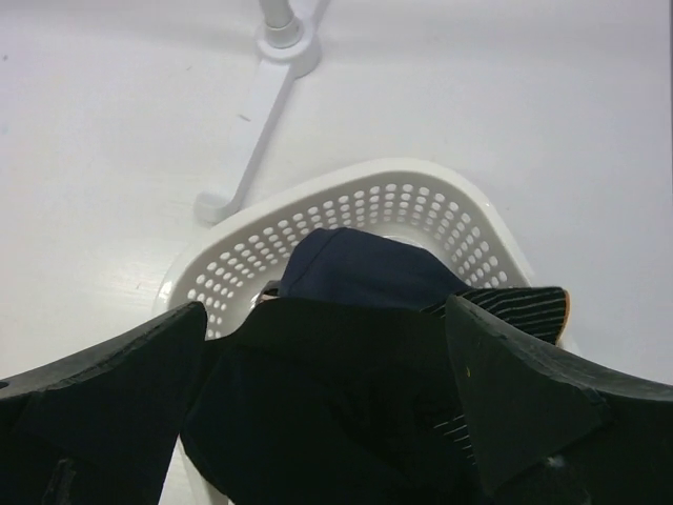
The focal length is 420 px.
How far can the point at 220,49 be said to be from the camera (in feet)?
1.326

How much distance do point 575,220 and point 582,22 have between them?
0.199m

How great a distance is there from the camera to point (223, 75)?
39.8cm

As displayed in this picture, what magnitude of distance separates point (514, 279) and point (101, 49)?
438 millimetres

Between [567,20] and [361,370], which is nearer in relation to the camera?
[361,370]

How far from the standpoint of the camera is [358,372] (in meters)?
0.211

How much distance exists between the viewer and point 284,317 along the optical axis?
23.1 cm

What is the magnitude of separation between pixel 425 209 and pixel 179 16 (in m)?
0.323

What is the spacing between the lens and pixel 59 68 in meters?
0.408

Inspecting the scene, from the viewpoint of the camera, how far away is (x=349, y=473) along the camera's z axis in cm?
19.7

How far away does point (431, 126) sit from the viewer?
1.240ft

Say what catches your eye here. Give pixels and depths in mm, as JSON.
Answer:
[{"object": "underwear", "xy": [358, 279], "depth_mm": 269}]

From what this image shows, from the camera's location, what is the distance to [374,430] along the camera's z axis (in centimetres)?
20.0

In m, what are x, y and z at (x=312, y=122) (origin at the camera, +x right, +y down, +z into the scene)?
(-0.024, -0.123, 0.383)

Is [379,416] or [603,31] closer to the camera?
[379,416]

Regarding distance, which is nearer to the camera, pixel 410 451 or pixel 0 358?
pixel 410 451

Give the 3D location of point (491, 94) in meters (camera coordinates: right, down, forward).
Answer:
(0.142, -0.149, 0.382)

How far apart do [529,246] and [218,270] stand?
25.5 cm
